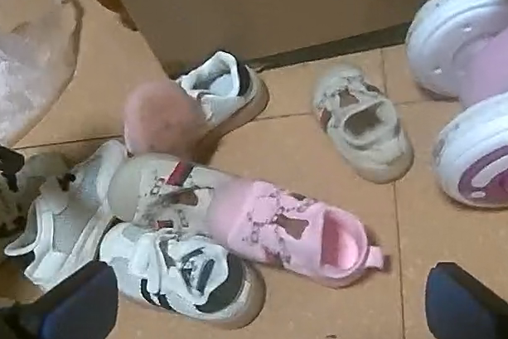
For the pink sandal seen at (295, 230) to reach the single beige shoe seen at (364, 123), which vertical direction in the image does it need to move?
A: up
B: down
Answer:
A: up
Would the gripper, opening to 42 mm, be wide enough for the single beige shoe seen at (364, 123)?
A: Yes
B: No
Answer:
B: No
State which way the single beige shoe seen at (364, 123) must move sideways for it to be horizontally centred in the photo.
A: left
B: right
Answer:
A: left
